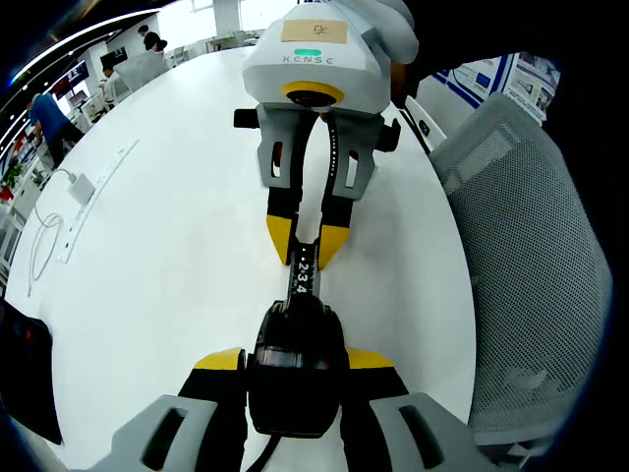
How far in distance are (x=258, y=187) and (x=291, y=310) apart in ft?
0.562

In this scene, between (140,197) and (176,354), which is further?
(140,197)

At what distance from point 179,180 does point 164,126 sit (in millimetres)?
230

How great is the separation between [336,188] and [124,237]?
26.0 centimetres

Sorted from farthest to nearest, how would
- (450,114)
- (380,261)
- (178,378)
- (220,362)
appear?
(450,114), (380,261), (178,378), (220,362)

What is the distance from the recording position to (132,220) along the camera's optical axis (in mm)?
206

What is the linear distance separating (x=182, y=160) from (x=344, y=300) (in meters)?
0.293

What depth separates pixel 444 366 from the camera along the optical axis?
5.79 inches

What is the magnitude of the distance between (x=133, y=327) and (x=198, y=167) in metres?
0.219

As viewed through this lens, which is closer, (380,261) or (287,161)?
(287,161)

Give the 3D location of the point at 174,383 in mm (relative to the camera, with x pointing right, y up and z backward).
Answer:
(-115, -120, -132)

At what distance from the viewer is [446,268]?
0.195 meters

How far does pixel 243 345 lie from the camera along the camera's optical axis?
155 millimetres

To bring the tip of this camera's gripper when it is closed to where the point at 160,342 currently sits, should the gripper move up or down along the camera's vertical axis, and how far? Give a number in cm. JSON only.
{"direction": "down", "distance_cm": 2.9}

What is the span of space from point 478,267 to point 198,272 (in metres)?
0.340

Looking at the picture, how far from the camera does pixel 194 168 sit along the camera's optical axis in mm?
247

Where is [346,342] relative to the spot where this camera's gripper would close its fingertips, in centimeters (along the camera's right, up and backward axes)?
(3.3, -2.0, -4.5)

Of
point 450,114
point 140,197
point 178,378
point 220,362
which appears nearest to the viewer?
point 220,362

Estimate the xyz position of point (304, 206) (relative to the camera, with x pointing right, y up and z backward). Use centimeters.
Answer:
(0.1, 4.5, -22.1)

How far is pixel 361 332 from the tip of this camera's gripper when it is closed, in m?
0.068

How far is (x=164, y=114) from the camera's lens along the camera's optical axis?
351mm

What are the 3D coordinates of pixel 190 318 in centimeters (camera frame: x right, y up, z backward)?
(-10.2, -6.2, -16.2)

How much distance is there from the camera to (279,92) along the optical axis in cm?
8.8

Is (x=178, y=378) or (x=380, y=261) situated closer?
(x=178, y=378)

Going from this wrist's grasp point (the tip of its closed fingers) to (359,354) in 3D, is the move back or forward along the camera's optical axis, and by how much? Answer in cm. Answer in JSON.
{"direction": "back", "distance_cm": 2.4}

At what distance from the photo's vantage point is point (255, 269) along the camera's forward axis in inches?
7.33

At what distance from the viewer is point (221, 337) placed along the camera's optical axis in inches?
6.17
